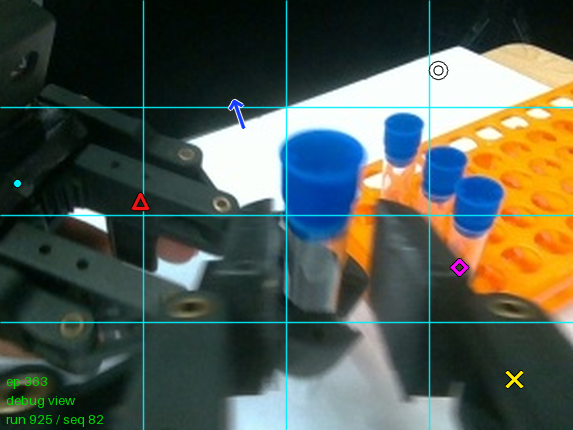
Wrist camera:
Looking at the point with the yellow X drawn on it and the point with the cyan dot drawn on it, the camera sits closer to the point with the yellow X drawn on it.
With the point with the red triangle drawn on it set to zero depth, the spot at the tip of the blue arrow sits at 930 mm.
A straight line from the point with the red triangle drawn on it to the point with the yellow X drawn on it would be 92 mm long.
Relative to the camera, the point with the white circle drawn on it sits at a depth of 466 mm.
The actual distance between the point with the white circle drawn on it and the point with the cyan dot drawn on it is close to 454 mm.
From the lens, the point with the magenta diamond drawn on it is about 98 mm away.
